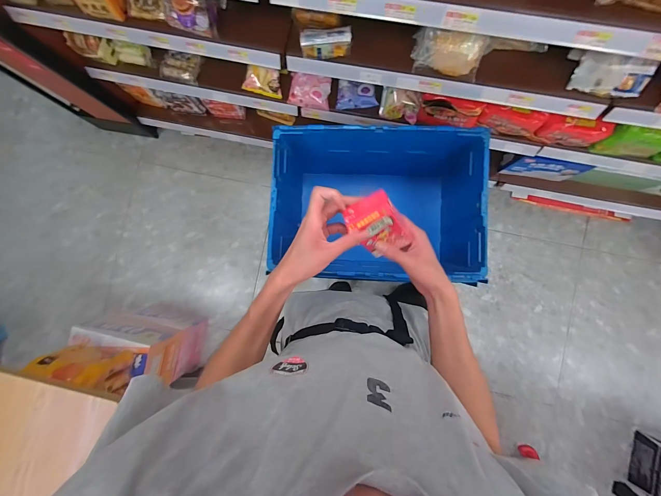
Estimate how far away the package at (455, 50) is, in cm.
75.3
